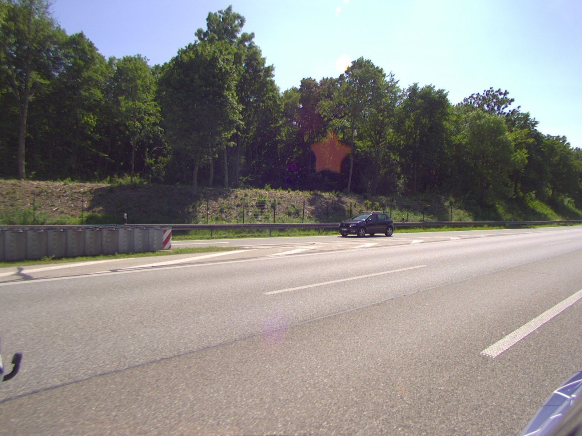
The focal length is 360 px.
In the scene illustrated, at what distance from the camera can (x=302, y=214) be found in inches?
1190

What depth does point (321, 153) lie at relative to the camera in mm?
57785

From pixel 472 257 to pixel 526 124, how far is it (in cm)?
6314

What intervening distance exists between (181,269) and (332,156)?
46.9 meters

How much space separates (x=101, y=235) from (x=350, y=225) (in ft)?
50.7

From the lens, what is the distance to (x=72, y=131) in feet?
123

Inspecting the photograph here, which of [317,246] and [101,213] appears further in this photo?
[101,213]

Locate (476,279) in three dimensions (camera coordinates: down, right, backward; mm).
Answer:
(1328, 4126, -8242)

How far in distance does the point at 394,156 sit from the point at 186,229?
42.4 meters

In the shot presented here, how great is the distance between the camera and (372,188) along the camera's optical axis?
52.6 m

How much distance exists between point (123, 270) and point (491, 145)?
52.1 meters

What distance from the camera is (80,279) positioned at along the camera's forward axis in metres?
7.51

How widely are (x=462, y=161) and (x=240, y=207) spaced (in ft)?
135

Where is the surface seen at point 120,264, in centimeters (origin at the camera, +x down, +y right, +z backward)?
(125, -474, -986)

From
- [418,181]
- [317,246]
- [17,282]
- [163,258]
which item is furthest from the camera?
[418,181]

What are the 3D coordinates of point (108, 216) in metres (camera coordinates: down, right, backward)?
(-0.07, -11.69, -22.60)

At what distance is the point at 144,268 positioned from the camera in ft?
29.7

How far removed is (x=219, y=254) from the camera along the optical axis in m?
12.5

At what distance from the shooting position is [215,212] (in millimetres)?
26864

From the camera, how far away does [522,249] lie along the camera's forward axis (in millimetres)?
15679

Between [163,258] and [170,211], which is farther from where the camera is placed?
[170,211]

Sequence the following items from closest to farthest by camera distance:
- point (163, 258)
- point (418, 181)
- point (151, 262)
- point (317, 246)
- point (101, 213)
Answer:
1. point (151, 262)
2. point (163, 258)
3. point (317, 246)
4. point (101, 213)
5. point (418, 181)

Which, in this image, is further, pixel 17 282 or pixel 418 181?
pixel 418 181
